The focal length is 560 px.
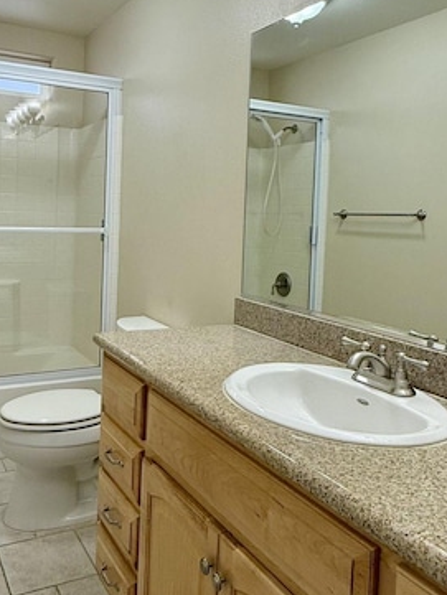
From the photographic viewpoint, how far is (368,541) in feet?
2.74

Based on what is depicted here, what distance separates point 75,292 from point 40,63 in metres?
1.56

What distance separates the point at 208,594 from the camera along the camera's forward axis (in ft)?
3.98

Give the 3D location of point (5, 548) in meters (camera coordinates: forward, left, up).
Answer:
(2.12, 0.81, -0.90)

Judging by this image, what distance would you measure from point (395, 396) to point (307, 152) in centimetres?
81

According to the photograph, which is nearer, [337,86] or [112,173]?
[337,86]

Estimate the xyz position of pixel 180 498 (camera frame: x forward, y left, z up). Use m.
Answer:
(1.31, 0.10, -0.44)

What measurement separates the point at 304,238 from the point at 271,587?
1.01 metres

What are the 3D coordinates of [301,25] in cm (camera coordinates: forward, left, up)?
(169, -24, 87)

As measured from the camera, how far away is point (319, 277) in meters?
1.70

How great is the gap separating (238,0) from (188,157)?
67 centimetres

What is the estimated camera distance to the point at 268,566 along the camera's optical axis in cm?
105

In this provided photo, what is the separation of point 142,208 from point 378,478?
219cm

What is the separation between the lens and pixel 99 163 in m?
3.28

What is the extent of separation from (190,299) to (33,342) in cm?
159

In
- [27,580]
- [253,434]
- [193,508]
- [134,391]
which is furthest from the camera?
[27,580]

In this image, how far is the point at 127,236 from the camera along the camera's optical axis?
3.05m

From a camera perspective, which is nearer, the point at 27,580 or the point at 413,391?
the point at 413,391

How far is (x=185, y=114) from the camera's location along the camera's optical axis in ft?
7.77

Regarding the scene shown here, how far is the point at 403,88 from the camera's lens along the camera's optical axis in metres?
1.43

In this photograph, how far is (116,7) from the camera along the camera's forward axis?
9.68ft

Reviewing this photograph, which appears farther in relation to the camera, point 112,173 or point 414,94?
point 112,173

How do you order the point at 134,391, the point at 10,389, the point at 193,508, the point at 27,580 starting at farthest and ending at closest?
the point at 10,389
the point at 27,580
the point at 134,391
the point at 193,508
